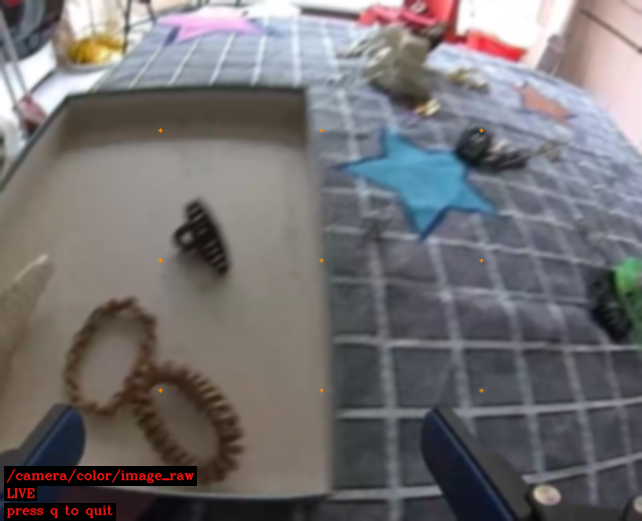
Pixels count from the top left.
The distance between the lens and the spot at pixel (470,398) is 19.5 centimeters.
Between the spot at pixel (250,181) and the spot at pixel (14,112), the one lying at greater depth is the spot at pixel (14,112).
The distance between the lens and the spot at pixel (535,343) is 22.3 centimeters.
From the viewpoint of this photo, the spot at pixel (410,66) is 38.4 centimeters away.
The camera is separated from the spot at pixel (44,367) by 16.4 centimeters.
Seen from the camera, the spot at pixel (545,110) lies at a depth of 47.6 centimeters.
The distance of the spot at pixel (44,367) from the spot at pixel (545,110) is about 61.6 centimeters.
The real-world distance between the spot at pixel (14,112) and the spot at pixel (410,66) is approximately 134.4 centimeters.
